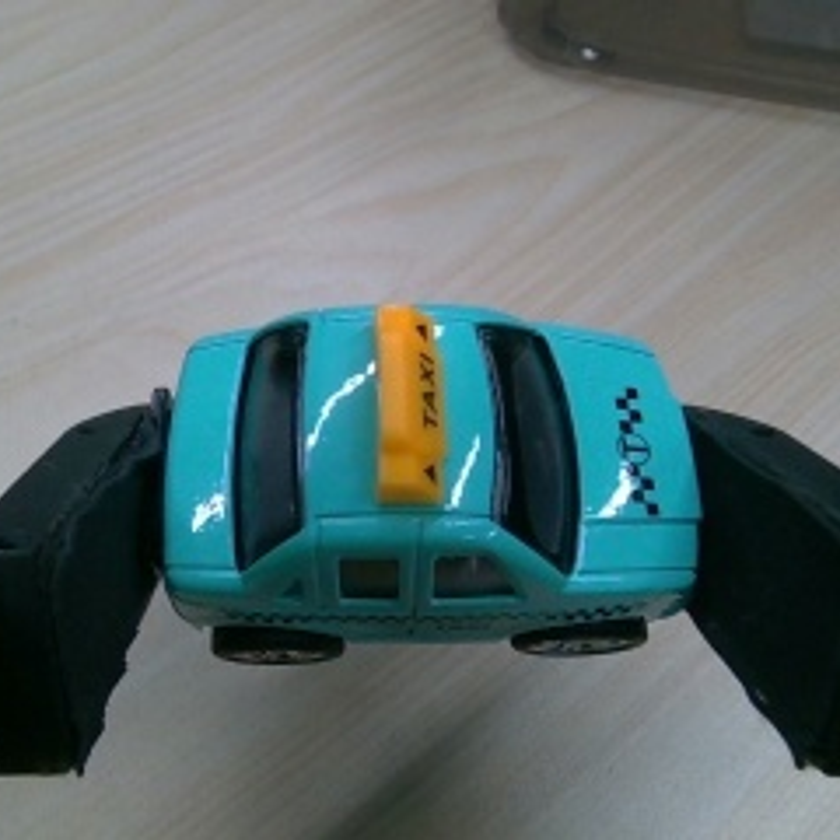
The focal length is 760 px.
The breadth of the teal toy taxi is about 3.3 cm.
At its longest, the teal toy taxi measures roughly 5.6 cm.
